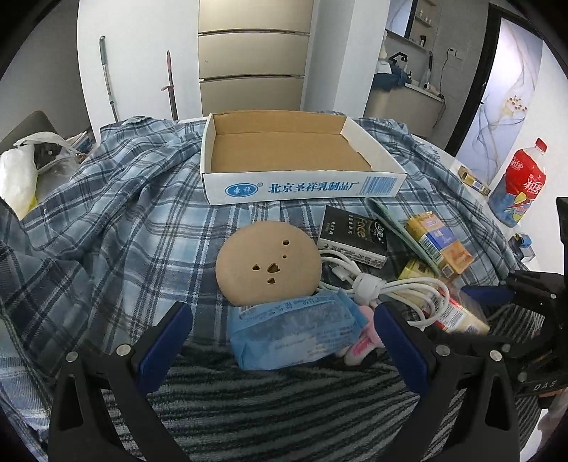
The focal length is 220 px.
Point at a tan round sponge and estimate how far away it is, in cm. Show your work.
Location: (268, 263)
Edge pixels: (215, 270), (319, 252)
Apparent size = √((319 − 215)² + (270 − 252)²) = 106 px
Actual size ≈ 8.0 cm
Depth = focal length × actual size / apparent size = 220 × 8.0 / 106 = 16.6 cm
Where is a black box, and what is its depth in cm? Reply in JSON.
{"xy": [355, 233], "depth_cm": 18.3}
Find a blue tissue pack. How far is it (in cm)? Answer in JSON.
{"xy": [295, 334], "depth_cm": 11.2}
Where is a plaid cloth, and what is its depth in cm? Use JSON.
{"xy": [124, 213], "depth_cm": 18.4}
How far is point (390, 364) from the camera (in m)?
0.115
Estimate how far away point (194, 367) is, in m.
0.094
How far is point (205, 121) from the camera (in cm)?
34.5
